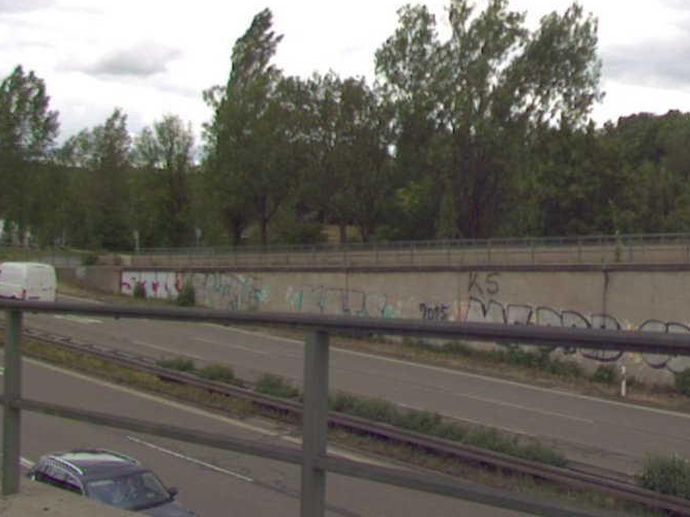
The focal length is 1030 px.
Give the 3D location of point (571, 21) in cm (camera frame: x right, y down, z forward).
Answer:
(1465, -1496, 6521)

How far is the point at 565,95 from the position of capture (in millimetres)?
68388

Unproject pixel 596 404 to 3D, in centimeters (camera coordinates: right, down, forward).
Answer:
(898, 511, 3625)

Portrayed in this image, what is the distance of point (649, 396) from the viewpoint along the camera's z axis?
37.2 meters

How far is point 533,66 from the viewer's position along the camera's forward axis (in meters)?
61.4

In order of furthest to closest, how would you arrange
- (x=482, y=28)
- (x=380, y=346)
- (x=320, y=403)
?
1. (x=482, y=28)
2. (x=380, y=346)
3. (x=320, y=403)

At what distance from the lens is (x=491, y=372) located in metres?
42.3

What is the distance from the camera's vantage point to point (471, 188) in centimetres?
6472

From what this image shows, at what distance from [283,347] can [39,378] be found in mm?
12972

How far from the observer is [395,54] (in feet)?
216

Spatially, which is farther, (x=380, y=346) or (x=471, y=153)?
(x=471, y=153)

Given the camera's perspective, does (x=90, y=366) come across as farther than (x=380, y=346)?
No

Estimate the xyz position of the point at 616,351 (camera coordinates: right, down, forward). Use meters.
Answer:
(10.65, 3.54, 39.60)

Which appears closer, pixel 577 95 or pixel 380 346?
pixel 380 346

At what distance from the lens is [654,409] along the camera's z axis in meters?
35.3

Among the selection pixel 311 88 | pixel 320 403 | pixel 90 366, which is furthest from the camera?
pixel 311 88

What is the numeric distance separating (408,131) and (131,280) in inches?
820

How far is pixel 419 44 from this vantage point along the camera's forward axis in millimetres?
64522

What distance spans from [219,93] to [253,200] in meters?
7.99

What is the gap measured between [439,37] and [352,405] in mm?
42364

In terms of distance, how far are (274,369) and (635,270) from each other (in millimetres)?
15174

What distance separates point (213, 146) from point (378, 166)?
40.0ft

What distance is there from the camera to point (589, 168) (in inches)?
2043
